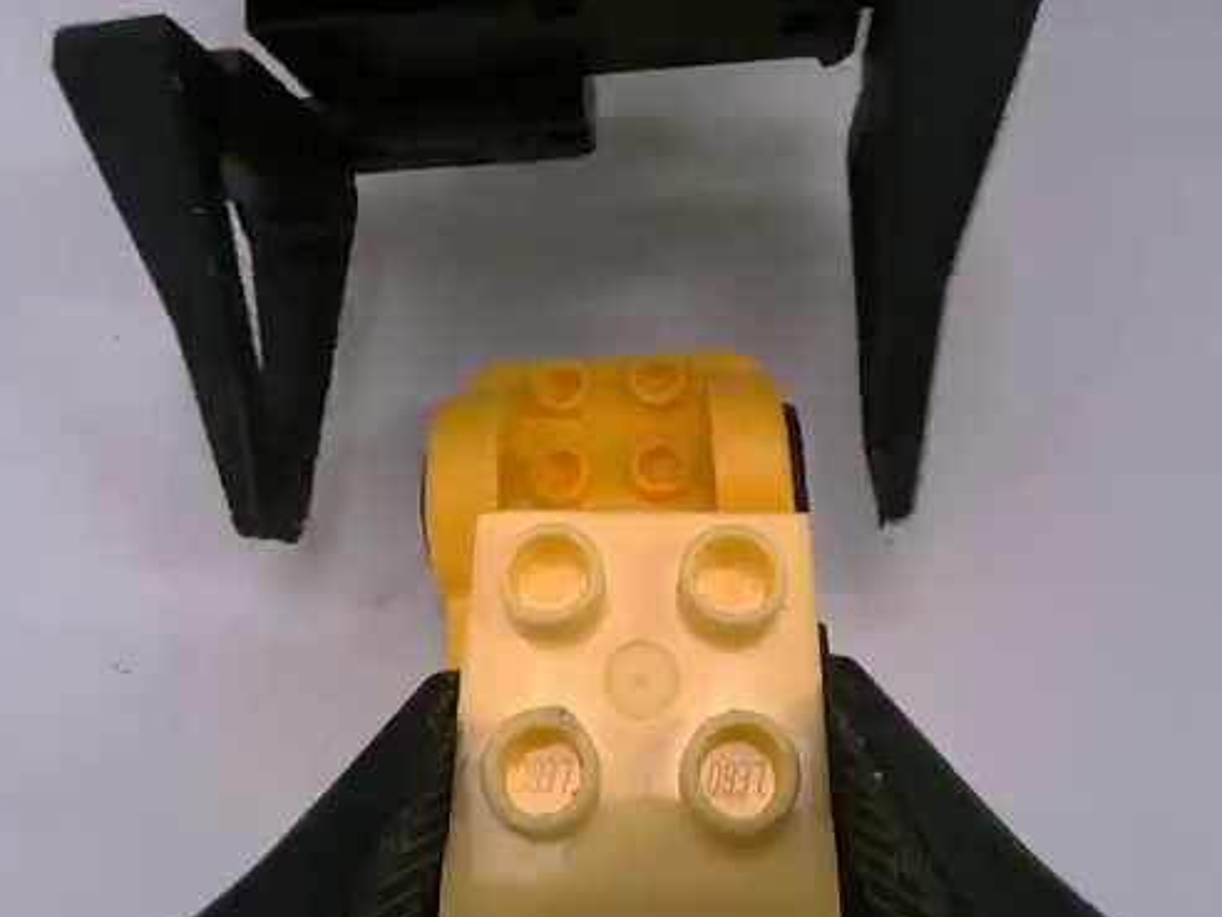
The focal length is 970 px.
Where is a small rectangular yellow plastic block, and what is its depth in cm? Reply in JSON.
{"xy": [642, 808], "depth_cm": 7.8}
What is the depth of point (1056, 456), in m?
0.174
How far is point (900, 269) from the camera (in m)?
0.130
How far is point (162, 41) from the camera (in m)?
0.134
